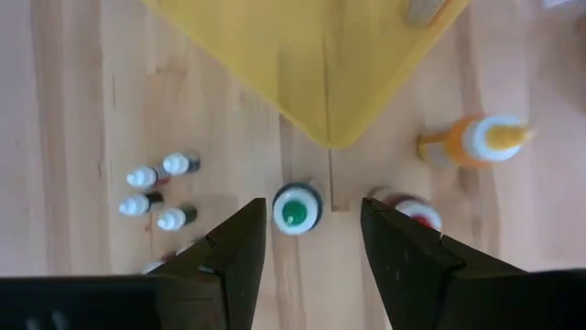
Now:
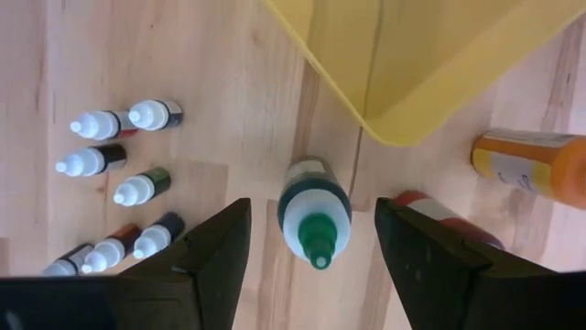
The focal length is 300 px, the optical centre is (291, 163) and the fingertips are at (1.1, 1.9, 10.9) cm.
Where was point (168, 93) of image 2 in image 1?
[188, 147]
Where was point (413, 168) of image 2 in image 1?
[377, 170]
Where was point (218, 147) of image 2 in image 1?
[227, 181]
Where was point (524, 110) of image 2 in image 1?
[447, 109]
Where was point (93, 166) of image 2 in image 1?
[142, 206]
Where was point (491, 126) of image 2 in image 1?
[426, 126]
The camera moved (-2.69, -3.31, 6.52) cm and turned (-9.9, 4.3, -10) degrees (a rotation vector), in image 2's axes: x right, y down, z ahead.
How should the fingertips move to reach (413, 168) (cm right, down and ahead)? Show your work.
Same point in image 1: (377, 170)
Lens distortion: small
Corrected for the turn = (377, 170) rotated by (9.9, -4.3, 10) degrees = (356, 131)
Parallax in x = 356 - 413 = -57 px
Pixels from centre = 356 - 291 = 65 px
Depth = (focal length · move right - pixels from centre · move ahead) / parallax = (300 · (-2.69) - 65 · 6.52) / (-57) = (-807 - 423.8) / (-57) = -1230.8 / (-57) = 21.6 cm
Right of the camera = (x - centre x) · depth / focal length = (413 - 291) · 21.6 / 300 = 8.8 cm
Down from the camera = (y - centre y) · depth / focal length = (168 - 163) · 21.6 / 300 = 0.4 cm
Offset = (right, down, depth) - fingertips = (8.8, 0.4, 21.6) - (1.1, 1.9, 10.9) = (7.7, -1.5, 10.7) cm
If I closed now, would that point be between the fingertips? no
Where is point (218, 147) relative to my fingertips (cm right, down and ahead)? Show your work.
Same point in image 1: (227, 181)
Lens distortion: small
Corrected for the turn = (227, 181) rotated by (9.9, -4.3, 10) degrees = (205, 115)
Parallax in y = 115 - 147 = -32 px
Pixels from centre = 115 - 163 = -48 px
Depth = (focal length · move down - pixels from centre · move ahead) / parallax = (300 · (-3.31) - (-48) · 6.52) / (-32) = (-993 - (-312.96)) / (-32) = -680.04 / (-32) = 21.3 cm
Right of the camera = (x - centre x) · depth / focal length = (218 - 291) · 21.3 / 300 = -5.2 cm
Down from the camera = (y - centre y) · depth / focal length = (147 - 163) · 21.3 / 300 = -1.1 cm
Offset = (right, down, depth) - fingertips = (-5.2, -1.1, 21.3) - (1.1, 1.9, 10.9) = (-6.3, -3.0, 10.4) cm
If I closed now, would that point be between the fingertips? no
